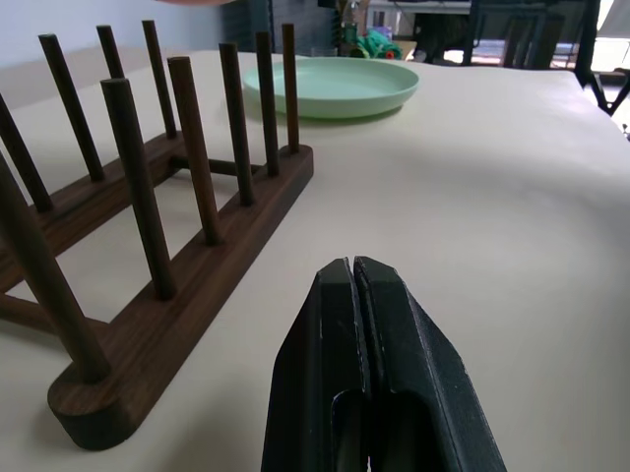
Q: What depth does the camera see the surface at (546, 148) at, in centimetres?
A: 33.0 cm
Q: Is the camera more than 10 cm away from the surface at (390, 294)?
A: no
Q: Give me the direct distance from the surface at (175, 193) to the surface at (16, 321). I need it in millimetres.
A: 127 mm
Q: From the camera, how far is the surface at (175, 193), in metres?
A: 0.268 m
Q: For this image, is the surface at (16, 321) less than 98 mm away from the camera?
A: no
